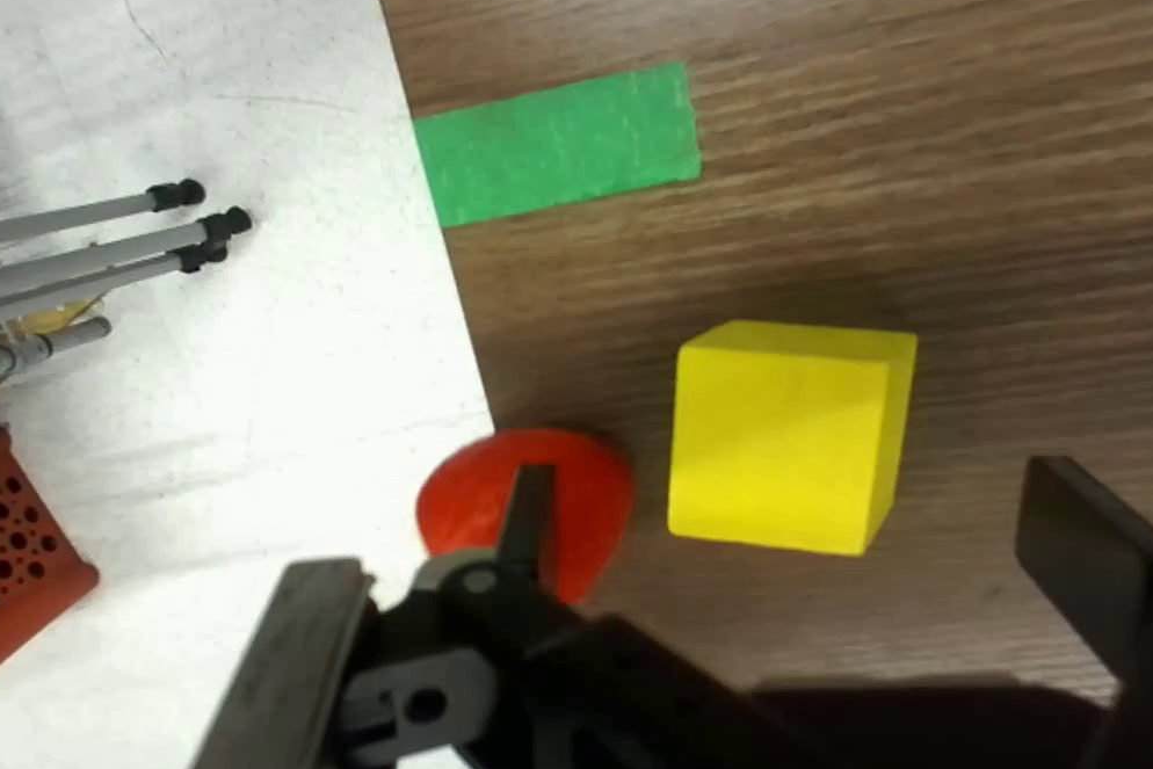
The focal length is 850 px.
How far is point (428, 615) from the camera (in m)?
0.113
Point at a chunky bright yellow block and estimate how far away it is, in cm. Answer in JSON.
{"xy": [792, 390], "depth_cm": 15.4}
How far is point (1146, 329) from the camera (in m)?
0.173
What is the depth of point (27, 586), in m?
1.047
